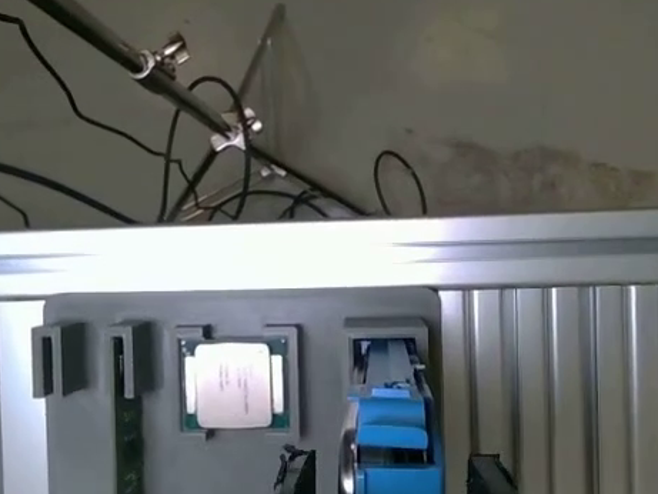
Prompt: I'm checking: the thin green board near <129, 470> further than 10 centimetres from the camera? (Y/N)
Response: Y.

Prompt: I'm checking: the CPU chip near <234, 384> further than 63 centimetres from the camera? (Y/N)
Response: N.

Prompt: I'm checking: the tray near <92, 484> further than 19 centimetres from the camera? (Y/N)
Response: Y.

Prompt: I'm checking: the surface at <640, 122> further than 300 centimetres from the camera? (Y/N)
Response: N.

